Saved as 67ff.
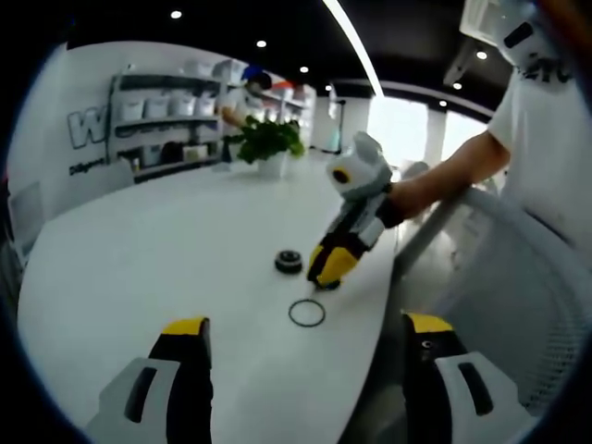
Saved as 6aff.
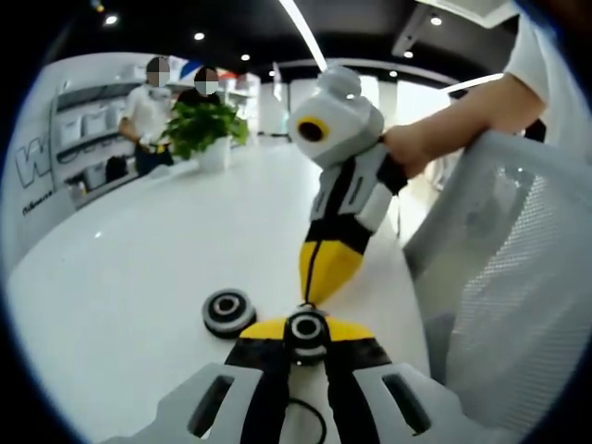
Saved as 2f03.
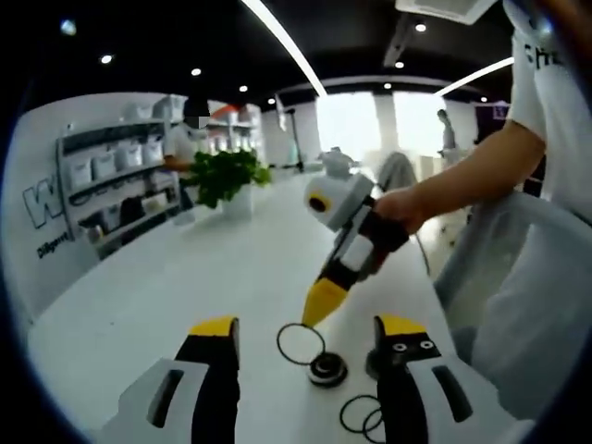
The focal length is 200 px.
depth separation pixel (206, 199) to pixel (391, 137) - 350.7 cm.
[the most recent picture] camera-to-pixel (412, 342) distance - 7.1 cm.
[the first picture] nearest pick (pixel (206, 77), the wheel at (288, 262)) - The wheel at (288, 262).
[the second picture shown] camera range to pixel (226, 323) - 12.1 cm.
